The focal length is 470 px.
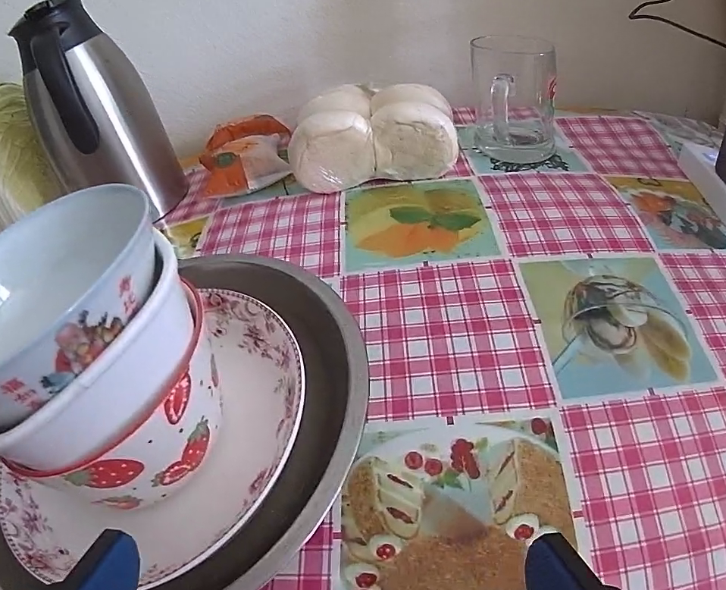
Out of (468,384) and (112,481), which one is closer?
(112,481)

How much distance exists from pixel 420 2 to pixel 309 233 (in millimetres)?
356

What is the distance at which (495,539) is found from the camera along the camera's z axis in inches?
7.34

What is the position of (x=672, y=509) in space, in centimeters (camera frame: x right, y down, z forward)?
(16.0, 9.6, 17.9)

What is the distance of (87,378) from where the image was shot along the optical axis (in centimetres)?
11.9

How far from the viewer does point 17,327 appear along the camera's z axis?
6.09 inches

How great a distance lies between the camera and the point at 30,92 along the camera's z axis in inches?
13.71

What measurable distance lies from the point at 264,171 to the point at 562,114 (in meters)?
0.35

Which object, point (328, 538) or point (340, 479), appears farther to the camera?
point (328, 538)

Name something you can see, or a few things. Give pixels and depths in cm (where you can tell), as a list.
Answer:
- metal plate (332, 378): 19.8 cm
- glass mug (512, 97)
- strawberry bowl (169, 462): 16.0 cm
- floral plate (258, 409): 22.3 cm
- steel thermos jug (92, 105)

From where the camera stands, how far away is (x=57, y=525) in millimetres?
176

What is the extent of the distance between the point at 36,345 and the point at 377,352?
201mm

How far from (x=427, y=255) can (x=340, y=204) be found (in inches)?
4.01

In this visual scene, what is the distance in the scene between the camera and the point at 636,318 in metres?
0.27

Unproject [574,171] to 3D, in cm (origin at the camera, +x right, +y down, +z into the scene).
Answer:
(20.3, -12.8, 41.2)

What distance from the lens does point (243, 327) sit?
249mm

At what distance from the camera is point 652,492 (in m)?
0.19

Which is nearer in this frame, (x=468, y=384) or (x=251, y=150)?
(x=468, y=384)
